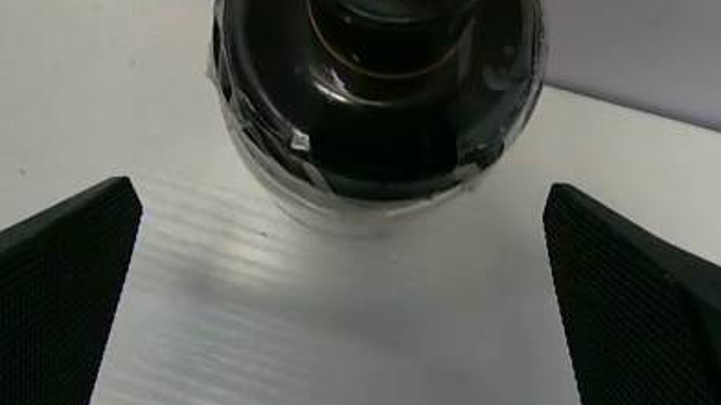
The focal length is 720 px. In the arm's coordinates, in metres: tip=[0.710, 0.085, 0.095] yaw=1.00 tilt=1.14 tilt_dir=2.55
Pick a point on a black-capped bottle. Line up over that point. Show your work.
Black-capped bottle: at (377, 15)
Spot straight below the gripper: (336, 195)
Error right in the image ~ 0.003 m
Error up in the image ~ 0.009 m
Image right, in the arm's axes = (cos(yaw), sin(yaw)) = (cos(1.00), sin(1.00)) = (0.540, 0.841)
Image up, in the arm's axes = (-sin(yaw), cos(yaw)) = (-0.841, 0.540)
Move = error right * image right + error up * image up = 0.003 * (0.540, 0.841) + 0.009 * (-0.841, 0.540) = (-0.006, 0.007) m
Goal = tip + move = (0.710, 0.085) + (-0.006, 0.007) = (0.704, 0.092) m
Length of the move = sqrt((-0.006)**2 + 0.007**2) = 0.009 m
Lined up before the move (within 0.02 m)? 0.009 < 0.02, so yes
